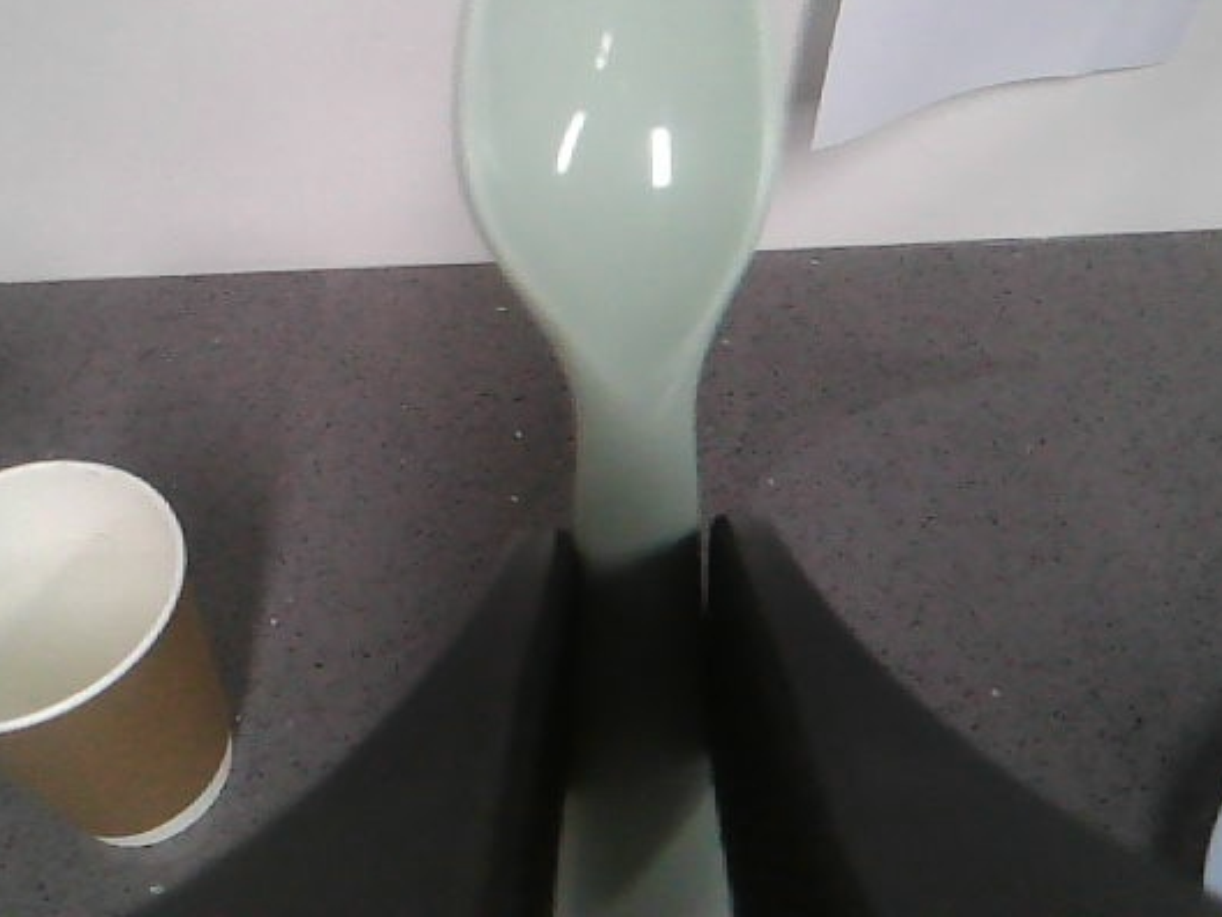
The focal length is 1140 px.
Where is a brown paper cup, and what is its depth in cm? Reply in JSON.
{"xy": [72, 642], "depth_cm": 39.2}
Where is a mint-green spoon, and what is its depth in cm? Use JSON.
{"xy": [621, 107], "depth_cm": 14.2}
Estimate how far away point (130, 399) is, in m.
0.55
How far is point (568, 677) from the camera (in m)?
0.10
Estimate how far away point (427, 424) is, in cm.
54.2
